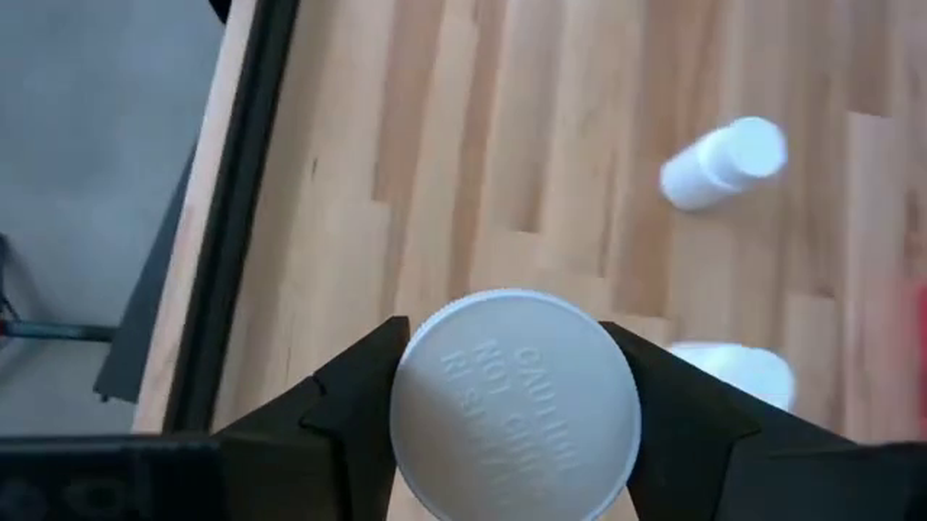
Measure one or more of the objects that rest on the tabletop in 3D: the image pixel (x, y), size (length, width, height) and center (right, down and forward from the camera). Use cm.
1. white plastic object: [727, 161]; [4.0, 3.7, 7.0]; [15.6, -5.6, 29.0] cm

